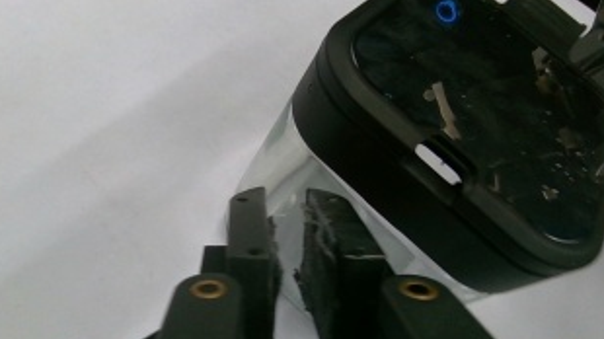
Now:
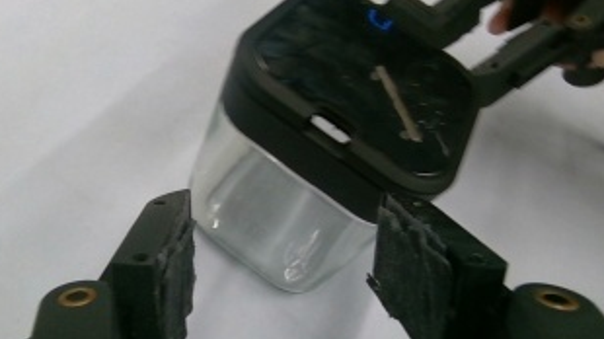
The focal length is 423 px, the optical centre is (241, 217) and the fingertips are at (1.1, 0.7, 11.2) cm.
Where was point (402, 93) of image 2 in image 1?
[533, 124]
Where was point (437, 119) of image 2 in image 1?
[577, 163]
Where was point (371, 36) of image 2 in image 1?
[492, 43]
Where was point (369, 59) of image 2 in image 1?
[489, 73]
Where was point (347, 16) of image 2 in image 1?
[464, 15]
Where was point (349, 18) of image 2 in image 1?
[466, 18]
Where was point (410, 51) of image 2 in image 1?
[538, 67]
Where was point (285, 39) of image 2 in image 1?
[388, 39]
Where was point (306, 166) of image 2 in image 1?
[396, 206]
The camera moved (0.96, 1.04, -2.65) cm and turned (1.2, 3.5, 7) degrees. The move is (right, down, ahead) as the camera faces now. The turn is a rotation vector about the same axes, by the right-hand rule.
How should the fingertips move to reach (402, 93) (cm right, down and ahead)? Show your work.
Same point in image 1: (533, 124)
Lens distortion: small
Corrected for the turn = (533, 124) rotated by (-1.2, -3.5, -7) degrees = (483, 105)
Shift in x = 483 - 402 = 81 px
Pixels from centre = 483 - 241 = 242 px
Depth = (focal length * move right - pixels from centre * move ahead) / shift = (423 * 0.96 - 242 * (-2.65)) / 81 = (406.08 - (-641.3)) / 81 = 1047.38 / 81 = 12.9 cm
Right of the camera = (x - centre x) * depth / focal length = (402 - 241) * 12.9 / 423 = 4.9 cm
Down from the camera = (y - centre y) * depth / focal length = (93 - 217) * 12.9 / 423 = -3.8 cm
Offset = (right, down, depth) - fingertips = (4.9, -3.8, 12.9) - (1.1, 0.7, 11.2) = (3.8, -4.5, 1.7) cm
Would closing now pinch that exact spot? no
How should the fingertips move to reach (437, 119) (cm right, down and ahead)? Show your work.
Same point in image 1: (577, 163)
Lens distortion: small
Corrected for the turn = (577, 163) rotated by (-1.2, -3.5, -7) degrees = (528, 137)
Shift in x = 528 - 437 = 91 px
Pixels from centre = 528 - 241 = 287 px
Depth = (focal length * move right - pixels from centre * move ahead) / shift = (423 * 0.96 - 287 * (-2.65)) / 91 = (406.08 - (-760.55)) / 91 = 1166.63 / 91 = 12.8 cm
Right of the camera = (x - centre x) * depth / focal length = (437 - 241) * 12.8 / 423 = 5.9 cm
Down from the camera = (y - centre y) * depth / focal length = (119 - 217) * 12.8 / 423 = -3.0 cm
Offset = (right, down, depth) - fingertips = (5.9, -3.0, 12.8) - (1.1, 0.7, 11.2) = (4.8, -3.7, 1.6) cm
Would closing now pinch that exact spot? no
